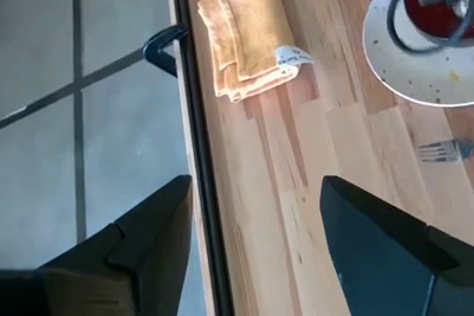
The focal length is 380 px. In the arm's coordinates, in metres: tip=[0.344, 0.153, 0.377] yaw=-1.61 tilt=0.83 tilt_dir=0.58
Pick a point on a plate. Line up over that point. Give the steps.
Plate: at (463, 79)
Spot straight below the gripper: (429, 232)
Offset right in the picture ≈ 0.060 m
Offset up in the picture ≈ 0.168 m
Picture right, in the arm's axes = (cos(yaw), sin(yaw)) = (cos(-1.61), sin(-1.61)) = (-0.039, -0.999)
Picture up, in the arm's axes = (-sin(yaw), cos(yaw)) = (0.999, -0.039)
Move = offset right · picture right + offset up · picture up = 0.060 · (-0.039, -0.999) + 0.168 · (0.999, -0.039) = (0.165, -0.066) m
Target = tip + move = (0.344, 0.153) + (0.165, -0.066) = (0.509, 0.087) m
Length of the move = √(0.165² + (-0.066)²) = 0.178 m
Lined up before the move (within 0.02 m)? 0.178 ≥ 0.02, so no
